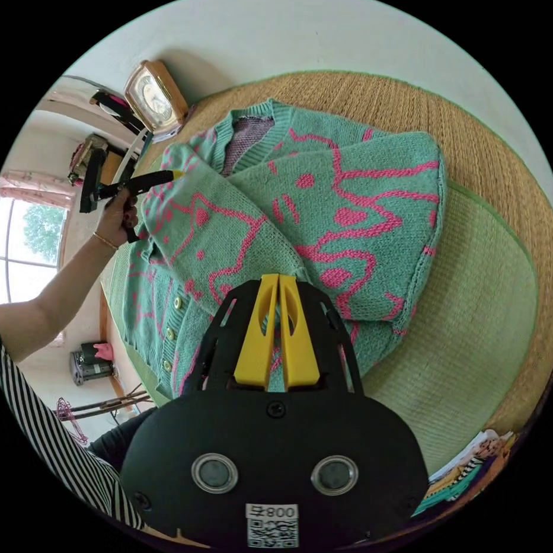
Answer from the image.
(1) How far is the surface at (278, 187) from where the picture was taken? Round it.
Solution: ~18 cm
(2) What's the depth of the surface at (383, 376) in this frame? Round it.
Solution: ~14 cm
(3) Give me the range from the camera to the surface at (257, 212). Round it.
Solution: ~18 cm
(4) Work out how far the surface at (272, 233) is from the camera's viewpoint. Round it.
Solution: ~17 cm
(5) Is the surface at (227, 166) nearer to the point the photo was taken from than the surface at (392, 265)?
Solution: nope
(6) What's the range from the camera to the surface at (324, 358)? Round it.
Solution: ~7 cm
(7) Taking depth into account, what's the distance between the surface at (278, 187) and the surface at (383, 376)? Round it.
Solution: ~24 cm
